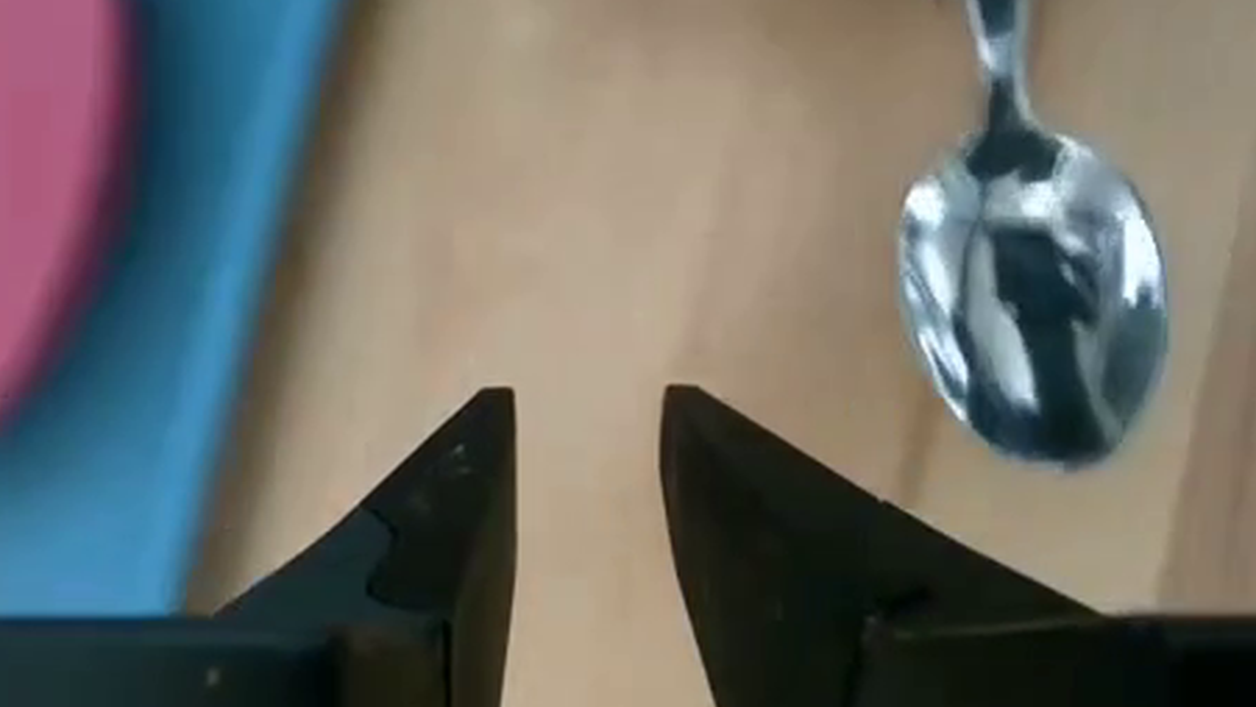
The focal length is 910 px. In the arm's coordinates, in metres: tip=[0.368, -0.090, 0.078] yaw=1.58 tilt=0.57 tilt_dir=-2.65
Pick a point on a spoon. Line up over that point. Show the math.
Spoon: at (1029, 290)
Where the gripper would land: (669, 432)
Error right in the image ~ 0.061 m
Error up in the image ~ 0.022 m
Image right, in the arm's axes = (cos(yaw), sin(yaw)) = (cos(1.58), sin(1.58)) = (-0.009, 1.000)
Image up, in the arm's axes = (-sin(yaw), cos(yaw)) = (-1.000, -0.009)
Move = error right * image right + error up * image up = 0.061 * (-0.009, 1.000) + 0.022 * (-1.000, -0.009) = (-0.023, 0.061) m
Goal = tip + move = (0.368, -0.090) + (-0.023, 0.061) = (0.345, -0.029) m
Length of the move = sqrt((-0.023)**2 + 0.061**2) = 0.065 m
Lined up before moving (within 0.02 m)? 0.065 >= 0.02, so no
